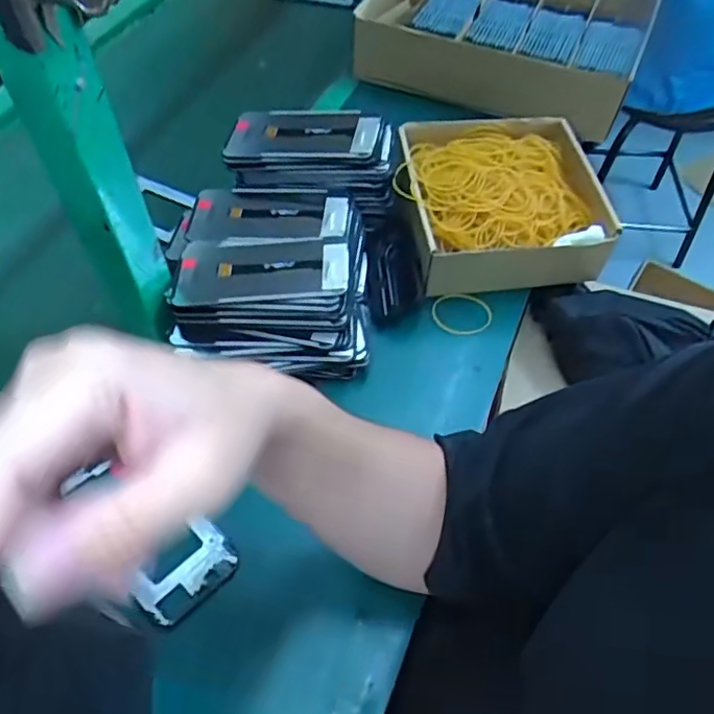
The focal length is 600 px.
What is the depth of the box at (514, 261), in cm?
63.8
